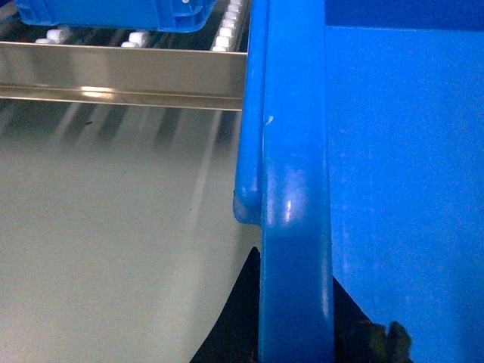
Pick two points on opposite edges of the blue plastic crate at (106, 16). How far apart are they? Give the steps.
Real size ≈ 33.9 cm
Opposite edges: (21, 16), (208, 16)
Size in the image = 208 - 21 = 187 px
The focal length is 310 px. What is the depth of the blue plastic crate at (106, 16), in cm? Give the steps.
Distance = focal length * real size / size in the image = 310 * 33.9 / 187 = 56.2 cm
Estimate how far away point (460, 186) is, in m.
0.232
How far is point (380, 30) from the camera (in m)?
0.268
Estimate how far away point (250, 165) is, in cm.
7.4
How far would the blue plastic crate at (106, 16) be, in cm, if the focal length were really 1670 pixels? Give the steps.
Distance = focal length * real size / size in the image = 1670 * 33.9 / 187 = 302.7 cm
